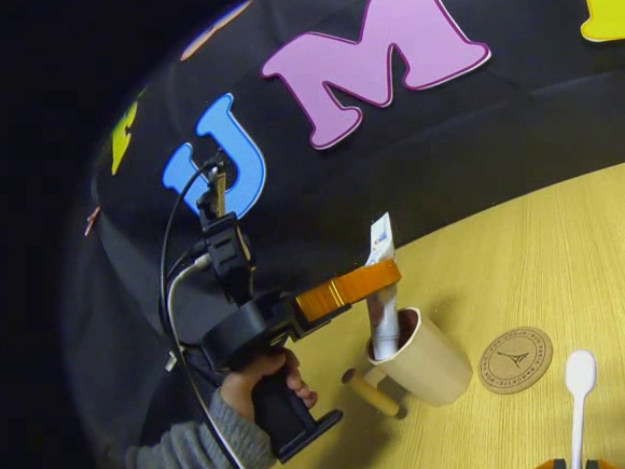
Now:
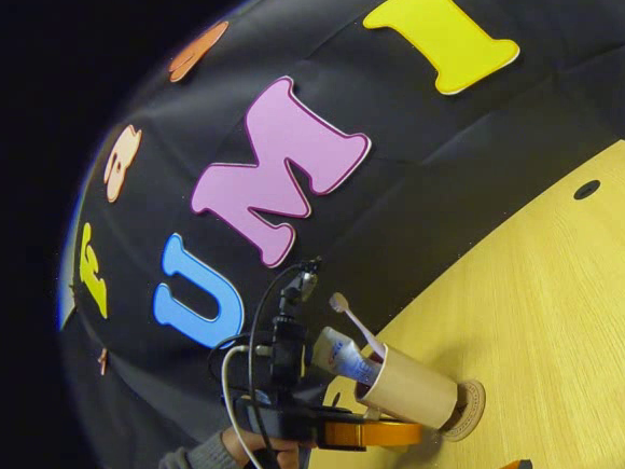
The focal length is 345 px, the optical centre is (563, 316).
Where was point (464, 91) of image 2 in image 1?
[605, 42]
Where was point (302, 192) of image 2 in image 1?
[391, 81]
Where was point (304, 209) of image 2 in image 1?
[385, 98]
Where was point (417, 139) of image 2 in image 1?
[537, 68]
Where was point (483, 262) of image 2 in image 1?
[550, 209]
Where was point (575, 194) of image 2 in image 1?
out of view
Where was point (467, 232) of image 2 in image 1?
[538, 175]
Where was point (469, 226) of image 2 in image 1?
[543, 170]
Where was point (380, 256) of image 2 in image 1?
[440, 171]
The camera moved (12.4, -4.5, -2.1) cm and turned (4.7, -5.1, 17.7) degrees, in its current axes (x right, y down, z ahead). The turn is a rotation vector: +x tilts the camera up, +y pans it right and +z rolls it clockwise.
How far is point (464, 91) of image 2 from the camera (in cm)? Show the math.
In image 1: (605, 42)
Lens distortion: too large to triangulate
Depth by eye ≈ 47.1 cm
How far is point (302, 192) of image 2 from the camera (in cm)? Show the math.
In image 1: (391, 81)
Lens distortion: too large to triangulate
Depth by eye ≈ 47.9 cm
